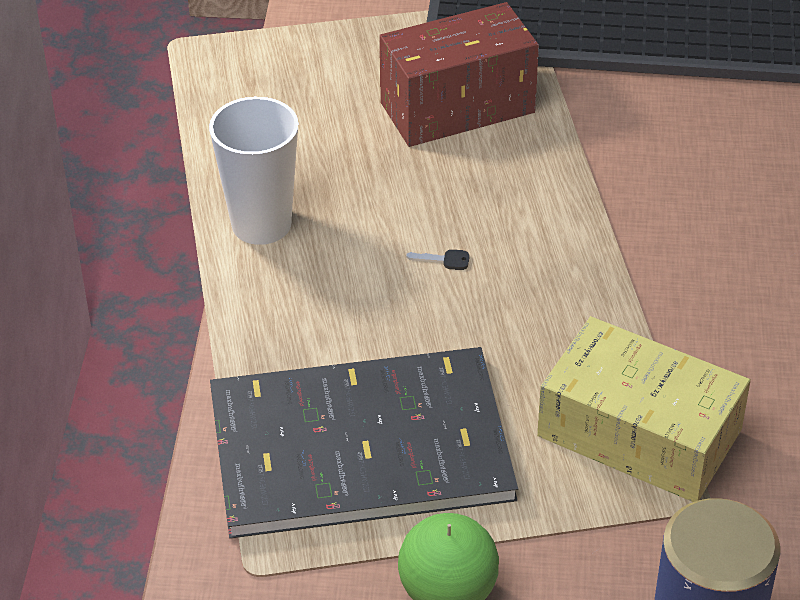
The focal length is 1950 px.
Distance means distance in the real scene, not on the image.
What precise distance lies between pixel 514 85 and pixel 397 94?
0.102 metres

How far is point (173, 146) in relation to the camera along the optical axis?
289.3 centimetres

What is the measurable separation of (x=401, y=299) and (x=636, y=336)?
0.206 m

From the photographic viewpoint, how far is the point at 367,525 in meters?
1.387

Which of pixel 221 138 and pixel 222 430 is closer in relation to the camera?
pixel 222 430

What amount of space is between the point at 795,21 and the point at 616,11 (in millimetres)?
162

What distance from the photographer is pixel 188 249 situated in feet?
8.980

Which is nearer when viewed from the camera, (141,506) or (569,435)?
(569,435)

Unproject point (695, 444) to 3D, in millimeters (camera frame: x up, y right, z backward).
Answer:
(-101, 207, -1364)

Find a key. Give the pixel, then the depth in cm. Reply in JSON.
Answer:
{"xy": [448, 259], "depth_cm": 157.3}

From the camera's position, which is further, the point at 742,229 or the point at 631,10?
the point at 631,10

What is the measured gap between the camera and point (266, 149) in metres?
1.586

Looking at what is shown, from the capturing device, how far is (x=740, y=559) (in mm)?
1230

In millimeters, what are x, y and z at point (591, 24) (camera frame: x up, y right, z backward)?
(250, 174, -1770)

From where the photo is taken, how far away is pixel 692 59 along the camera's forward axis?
1737 mm

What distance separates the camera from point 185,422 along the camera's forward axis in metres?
1.460

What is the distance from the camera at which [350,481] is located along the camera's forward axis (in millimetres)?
1397

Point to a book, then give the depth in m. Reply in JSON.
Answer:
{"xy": [360, 442], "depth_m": 1.423}

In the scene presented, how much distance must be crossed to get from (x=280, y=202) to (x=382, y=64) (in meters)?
0.190
